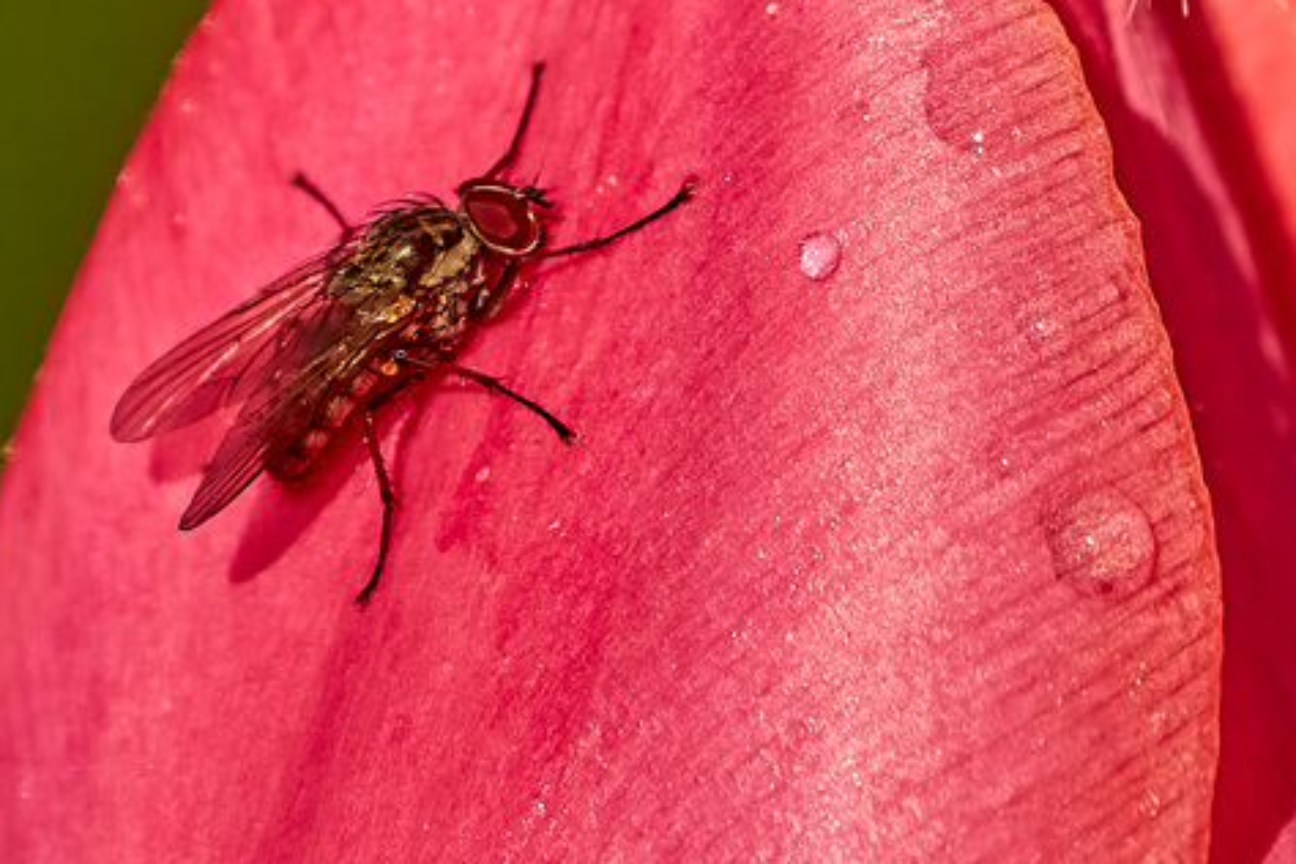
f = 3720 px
The real-world distance between the fly at pixel 359,337 and the spot at pixel 690,9 is approximately 1 centimeter.
The fly has a depth from the camera of 8 centimeters.
In this image, the depth of the spot at pixel 1179,553 is roughly 7 centimeters.
Judging by eye, the spot at pixel 258,816 is 8 centimeters from the camera.
In this image, the depth of the spot at pixel 64,791 is roughly 8 centimeters.
